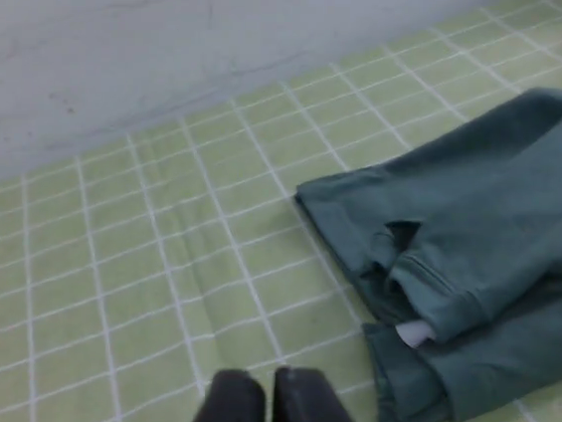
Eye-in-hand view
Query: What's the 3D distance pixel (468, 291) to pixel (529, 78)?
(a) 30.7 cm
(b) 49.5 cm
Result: (a)
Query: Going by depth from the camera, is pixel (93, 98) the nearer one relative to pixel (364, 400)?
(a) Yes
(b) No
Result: (b)
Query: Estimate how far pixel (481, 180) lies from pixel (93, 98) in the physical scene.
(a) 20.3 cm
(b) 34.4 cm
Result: (b)
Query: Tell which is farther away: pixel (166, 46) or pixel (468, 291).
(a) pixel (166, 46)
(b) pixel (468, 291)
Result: (a)
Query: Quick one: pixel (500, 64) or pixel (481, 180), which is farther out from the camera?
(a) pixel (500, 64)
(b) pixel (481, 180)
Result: (a)
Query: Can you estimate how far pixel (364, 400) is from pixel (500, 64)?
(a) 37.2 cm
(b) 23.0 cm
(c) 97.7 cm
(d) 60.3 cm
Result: (a)
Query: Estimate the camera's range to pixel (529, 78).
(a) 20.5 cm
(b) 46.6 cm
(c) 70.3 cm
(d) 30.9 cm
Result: (c)
